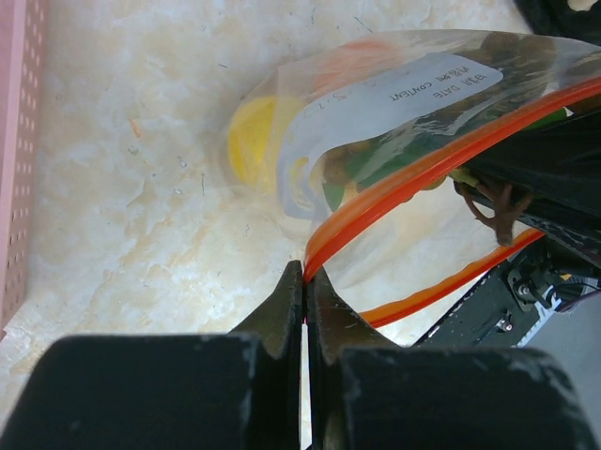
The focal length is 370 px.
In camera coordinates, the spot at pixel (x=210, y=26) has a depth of 12.2 inches.
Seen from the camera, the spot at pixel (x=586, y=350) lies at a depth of 22.3 inches.
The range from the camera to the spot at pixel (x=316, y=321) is 3.5 inches.
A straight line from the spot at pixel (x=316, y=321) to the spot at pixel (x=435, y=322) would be 15.5 inches long.
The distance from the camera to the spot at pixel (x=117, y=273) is 11.7 inches.
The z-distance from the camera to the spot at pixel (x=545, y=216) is 5.2 inches.
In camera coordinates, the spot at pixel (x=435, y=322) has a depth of 17.3 inches.
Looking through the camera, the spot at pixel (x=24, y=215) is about 10.4 inches away.
